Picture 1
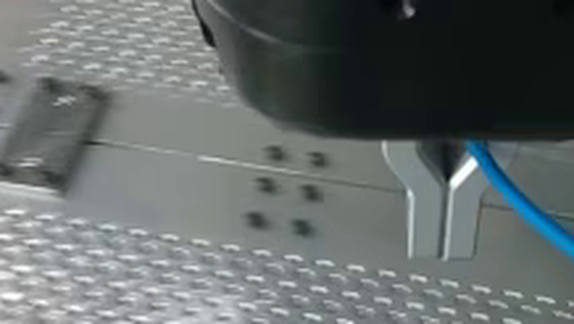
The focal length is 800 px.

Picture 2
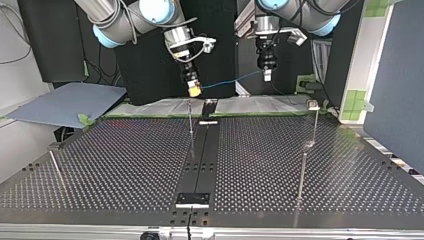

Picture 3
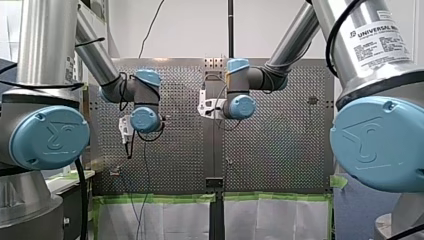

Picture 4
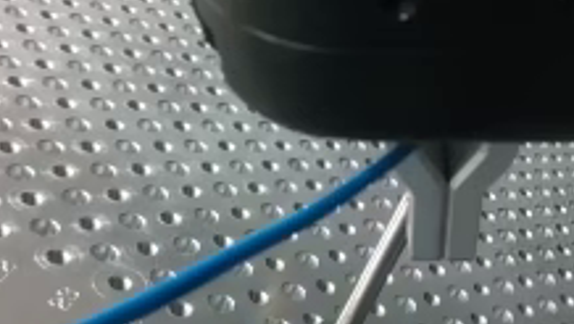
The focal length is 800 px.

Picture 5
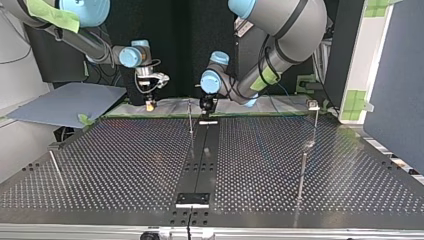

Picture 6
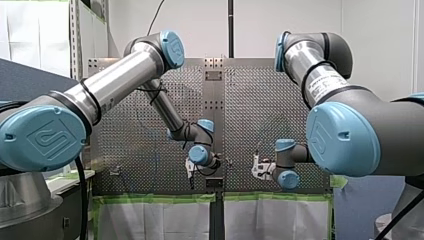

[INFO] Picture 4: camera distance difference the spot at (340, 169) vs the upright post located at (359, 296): 114 mm.
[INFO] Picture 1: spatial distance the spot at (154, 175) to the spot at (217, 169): 42 mm.
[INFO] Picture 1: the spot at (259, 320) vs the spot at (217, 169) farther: The spot at (217, 169).
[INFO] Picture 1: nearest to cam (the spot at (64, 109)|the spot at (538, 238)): The spot at (538, 238).
